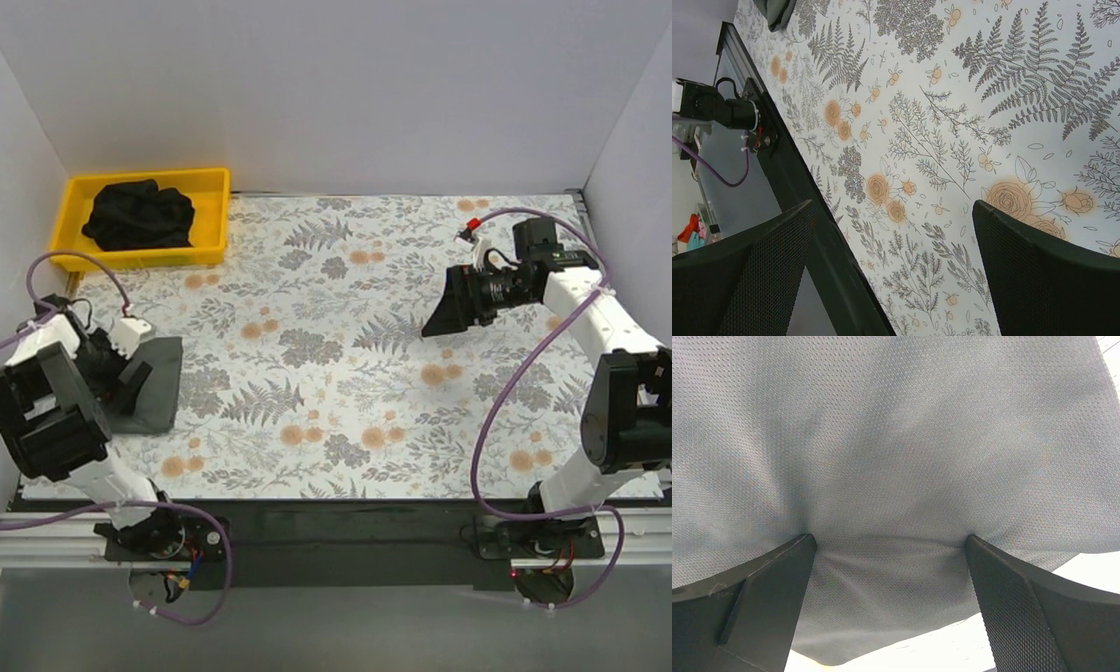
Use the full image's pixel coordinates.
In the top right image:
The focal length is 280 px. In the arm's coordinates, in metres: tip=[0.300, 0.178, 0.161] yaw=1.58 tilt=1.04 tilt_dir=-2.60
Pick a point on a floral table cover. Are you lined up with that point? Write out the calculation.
Floral table cover: at (952, 105)
Going straight down, the gripper lands at: (997, 186)
Error right in the picture ≈ -0.047 m
Error up in the picture ≈ 0.083 m
Picture right, in the arm's axes = (cos(yaw), sin(yaw)) = (cos(1.58), sin(1.58)) = (-0.009, 1.000)
Picture up, in the arm's axes = (-sin(yaw), cos(yaw)) = (-1.000, -0.009)
Move = error right * picture right + error up * picture up = -0.047 * (-0.009, 1.000) + 0.083 * (-1.000, -0.009) = (-0.083, -0.048) m
Goal = tip + move = (0.300, 0.178) + (-0.083, -0.048) = (0.217, 0.130) m
Length of the move = sqrt((-0.083)^2 + (-0.048)^2) = 0.096 m
Lined up (within 0.02 m)? 0.096 >= 0.02, so no
